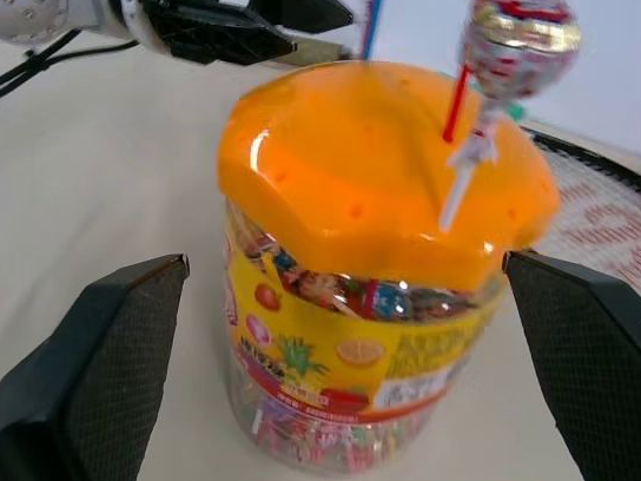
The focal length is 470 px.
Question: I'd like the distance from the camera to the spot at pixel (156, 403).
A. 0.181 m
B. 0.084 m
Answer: B

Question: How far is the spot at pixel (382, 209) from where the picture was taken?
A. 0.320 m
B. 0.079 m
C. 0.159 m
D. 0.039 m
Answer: C

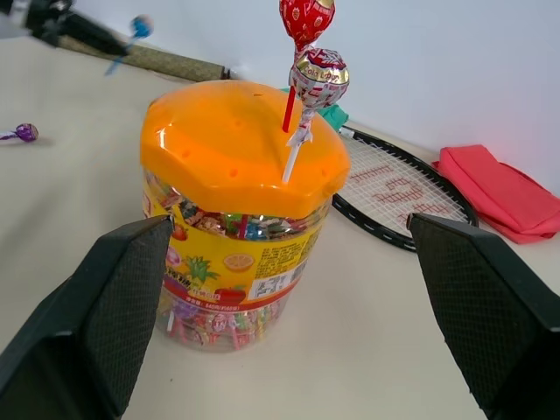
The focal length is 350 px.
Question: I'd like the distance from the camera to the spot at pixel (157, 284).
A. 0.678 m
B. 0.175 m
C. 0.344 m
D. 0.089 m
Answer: D

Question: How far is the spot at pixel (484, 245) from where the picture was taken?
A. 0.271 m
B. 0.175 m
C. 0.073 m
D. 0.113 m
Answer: C

